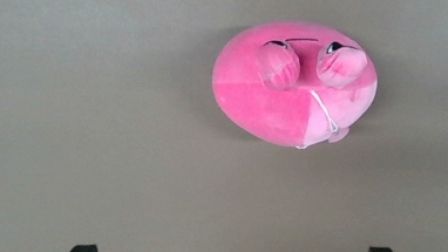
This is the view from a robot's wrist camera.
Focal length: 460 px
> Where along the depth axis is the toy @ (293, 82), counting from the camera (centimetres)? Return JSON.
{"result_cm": 42.9}
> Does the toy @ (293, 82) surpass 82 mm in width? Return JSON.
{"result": true}
